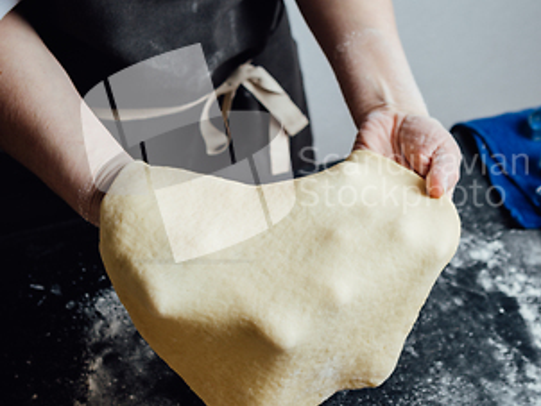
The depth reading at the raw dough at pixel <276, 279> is 80.3 centimeters.
